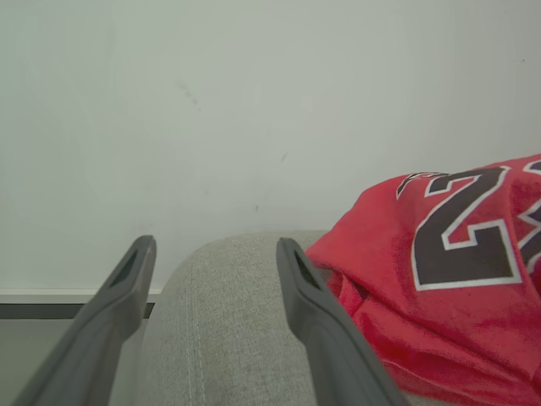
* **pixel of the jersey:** column 478, row 303
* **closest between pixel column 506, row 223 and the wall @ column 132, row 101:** Pixel column 506, row 223.
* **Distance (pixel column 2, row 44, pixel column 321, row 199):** 52.4cm.
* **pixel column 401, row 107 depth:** 54.3cm.
